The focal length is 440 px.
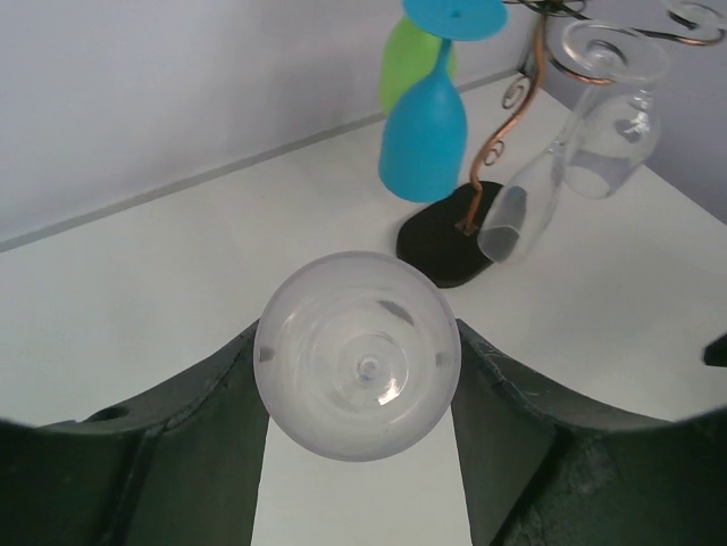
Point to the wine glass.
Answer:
[358, 356]

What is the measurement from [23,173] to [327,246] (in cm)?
39.3

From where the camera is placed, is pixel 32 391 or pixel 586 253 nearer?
pixel 32 391

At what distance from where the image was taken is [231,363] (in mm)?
103

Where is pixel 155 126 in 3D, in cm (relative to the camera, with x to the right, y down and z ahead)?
(-29.0, -20.1, 59.9)

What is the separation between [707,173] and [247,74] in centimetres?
73.8

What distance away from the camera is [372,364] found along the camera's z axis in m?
0.115

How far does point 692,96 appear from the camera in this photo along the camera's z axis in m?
0.688

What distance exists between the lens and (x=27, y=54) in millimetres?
465

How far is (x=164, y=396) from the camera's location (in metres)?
0.084

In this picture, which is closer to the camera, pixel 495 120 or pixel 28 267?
pixel 28 267

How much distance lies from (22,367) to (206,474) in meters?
0.546

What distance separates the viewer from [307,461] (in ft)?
1.470

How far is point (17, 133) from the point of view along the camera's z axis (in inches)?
20.19

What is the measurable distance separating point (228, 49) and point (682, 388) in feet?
2.303

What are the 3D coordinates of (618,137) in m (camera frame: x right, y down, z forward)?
(0.234, -0.127, 0.407)

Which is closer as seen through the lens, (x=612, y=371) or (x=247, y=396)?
(x=247, y=396)

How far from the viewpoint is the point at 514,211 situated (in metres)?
0.406
